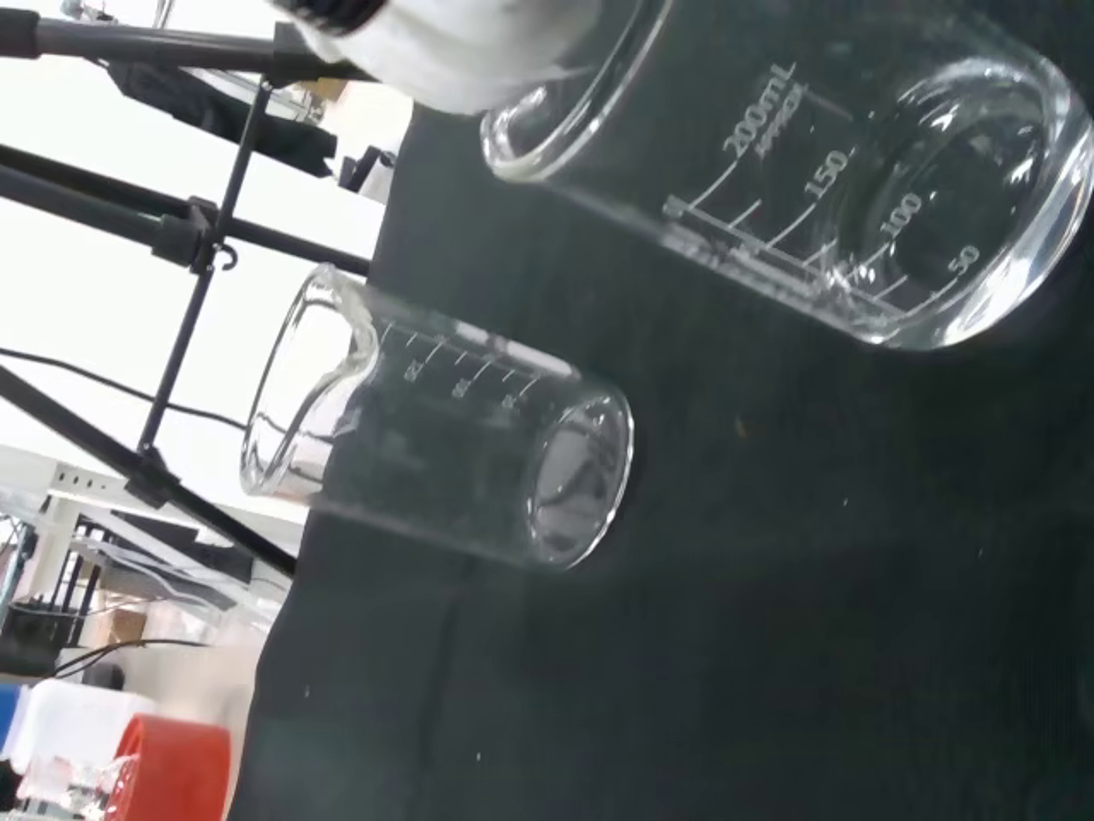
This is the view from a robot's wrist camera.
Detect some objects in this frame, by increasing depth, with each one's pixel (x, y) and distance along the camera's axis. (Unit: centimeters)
1. black cloth: [838, 578], 22.0 cm
2. red plastic container: [180, 770], 57.6 cm
3. white plastic container: [84, 726], 72.8 cm
4. black metal frame: [192, 233], 82.0 cm
5. black cloth: [305, 147], 405.0 cm

